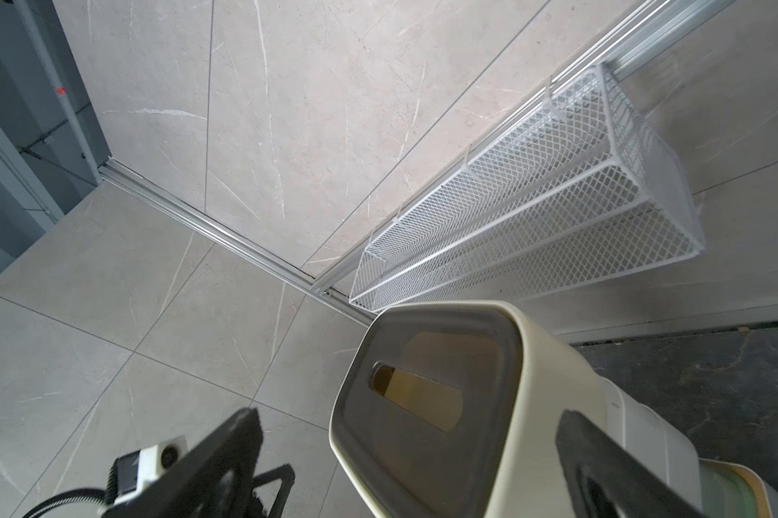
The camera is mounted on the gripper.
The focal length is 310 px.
is the dark brown slotted lid at 433,352 left of the jaws
a. Yes
b. No
-> b
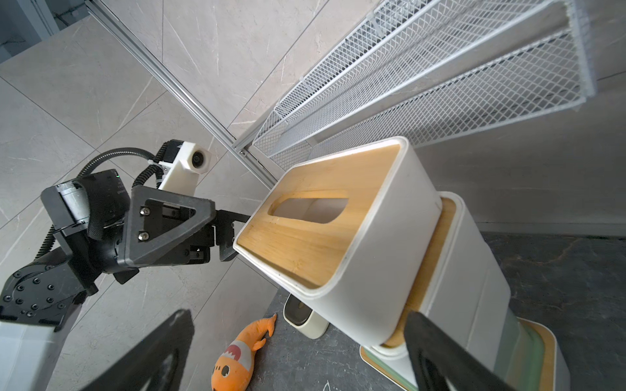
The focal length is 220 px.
is the bamboo-lidded tissue box at 335,235 left of the jaws
a. No
b. Yes
-> a
